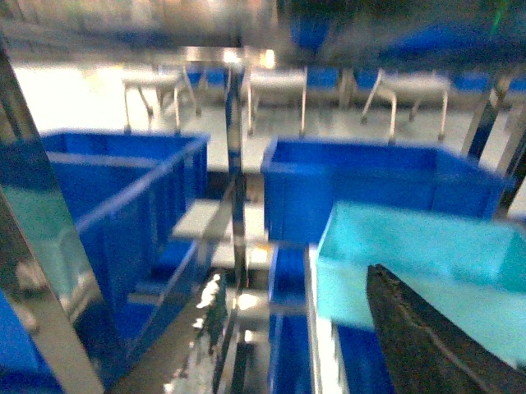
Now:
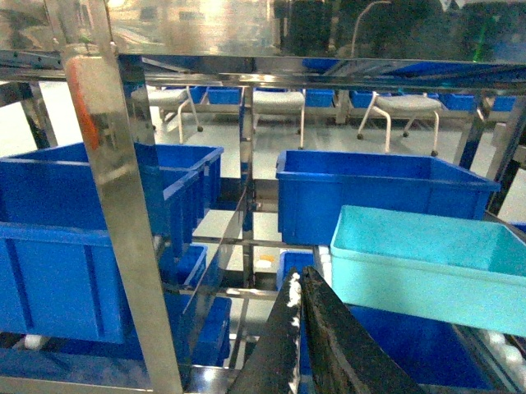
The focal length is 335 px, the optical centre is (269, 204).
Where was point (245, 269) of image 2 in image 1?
[237, 264]
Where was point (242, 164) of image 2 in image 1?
[230, 153]
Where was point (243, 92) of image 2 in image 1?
[230, 76]
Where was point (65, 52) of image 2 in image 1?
out of view
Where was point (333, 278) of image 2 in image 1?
[318, 294]
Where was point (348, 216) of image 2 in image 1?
[340, 217]
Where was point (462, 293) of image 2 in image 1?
[468, 313]
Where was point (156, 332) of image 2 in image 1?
[82, 382]
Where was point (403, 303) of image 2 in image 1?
hidden
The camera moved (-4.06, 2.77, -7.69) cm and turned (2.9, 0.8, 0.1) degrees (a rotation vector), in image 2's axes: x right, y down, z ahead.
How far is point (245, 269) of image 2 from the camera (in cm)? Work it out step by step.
Same point in image 1: (237, 264)
Lens distortion: small
Without the rotation = (237, 264) rotated by (-2.9, -0.8, -0.1) degrees = (232, 282)
Parallax in x = 232 − 245 = -13 px
Pixels from centre = 232 − 269 = -37 px
Depth = (focal length × move right − pixels from centre × move ahead) / parallax = (335 × (-4.06) − (-37) × (-7.69)) / (-13) = (-1360.1 − 284.53) / (-13) = -1644.63 / (-13) = 126.5 cm
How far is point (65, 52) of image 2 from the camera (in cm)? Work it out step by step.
Same point in image 1: out of view, so can't triangulate
Depth by eye ≈ 20.7 cm
